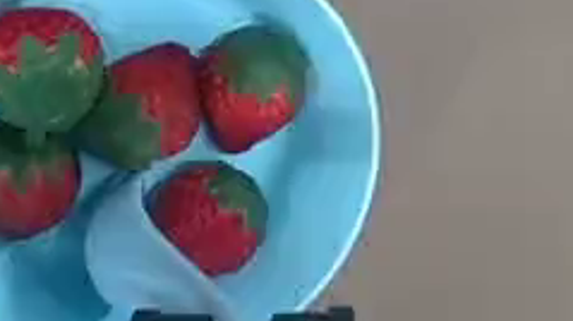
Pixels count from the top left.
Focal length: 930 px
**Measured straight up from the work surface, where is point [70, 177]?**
1.3 inches

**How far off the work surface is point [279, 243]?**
1.2 inches

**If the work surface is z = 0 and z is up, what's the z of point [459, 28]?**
0.0 inches

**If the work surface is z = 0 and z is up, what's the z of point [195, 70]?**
1.0 inches

